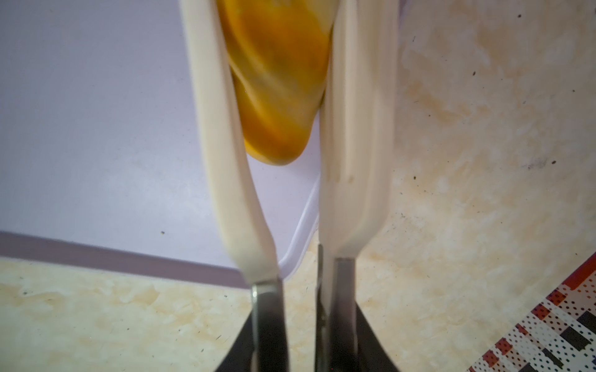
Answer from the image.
(1) I'm trying to figure out if the spot at (x=511, y=65) or the spot at (x=404, y=344) is closer to the camera. Which?
Solution: The spot at (x=511, y=65) is closest.
(2) Work out how far the spot at (x=110, y=17) is from the camera's viewpoint.
Solution: About 101 millimeters from the camera.
(3) I'd like the distance from the camera to the spot at (x=92, y=77).
Solution: About 108 millimeters from the camera.
